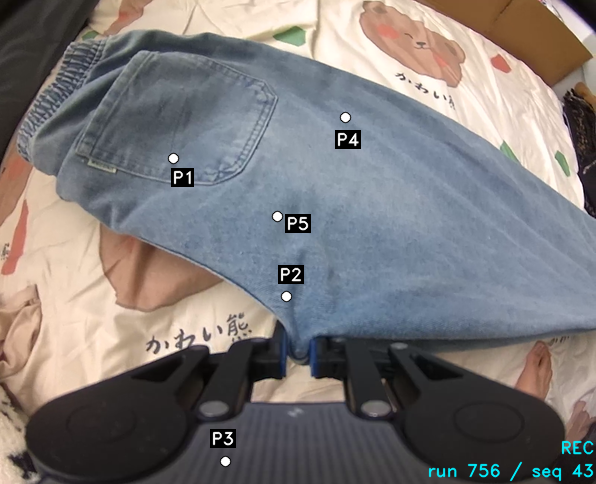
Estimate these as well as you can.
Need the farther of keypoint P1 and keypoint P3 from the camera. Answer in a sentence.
Keypoint P1 is deeper.
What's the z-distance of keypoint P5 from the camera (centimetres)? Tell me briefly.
Depth: 13.5 cm.
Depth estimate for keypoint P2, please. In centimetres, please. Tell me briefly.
12.3 cm or so.
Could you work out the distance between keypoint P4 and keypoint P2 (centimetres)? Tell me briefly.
Roughly 12.5 cm in a straight line.
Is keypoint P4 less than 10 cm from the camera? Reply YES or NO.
NO
